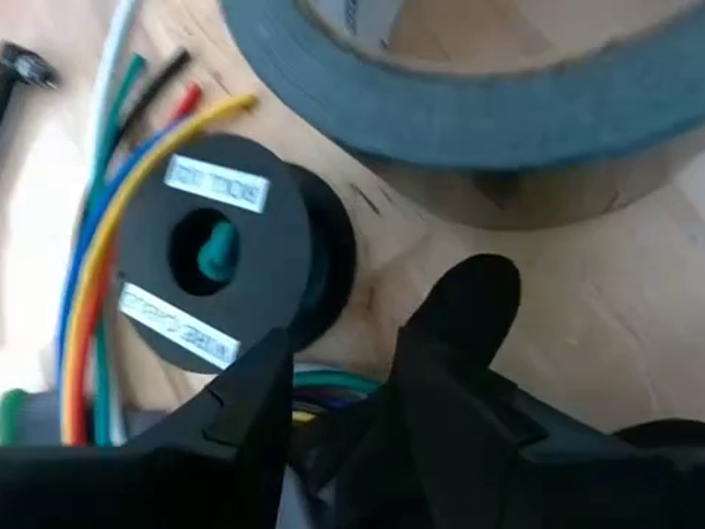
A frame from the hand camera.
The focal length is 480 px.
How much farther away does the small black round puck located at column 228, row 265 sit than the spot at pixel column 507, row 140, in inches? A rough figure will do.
3 in
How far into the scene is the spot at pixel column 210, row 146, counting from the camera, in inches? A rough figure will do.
5 in
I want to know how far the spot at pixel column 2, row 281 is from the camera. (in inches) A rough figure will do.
8 in
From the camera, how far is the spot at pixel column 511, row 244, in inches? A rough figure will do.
5 in
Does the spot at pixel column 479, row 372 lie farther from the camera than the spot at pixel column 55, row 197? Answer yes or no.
no
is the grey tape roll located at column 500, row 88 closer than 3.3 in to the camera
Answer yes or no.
yes
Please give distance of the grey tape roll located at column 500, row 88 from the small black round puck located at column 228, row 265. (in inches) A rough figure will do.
3 in
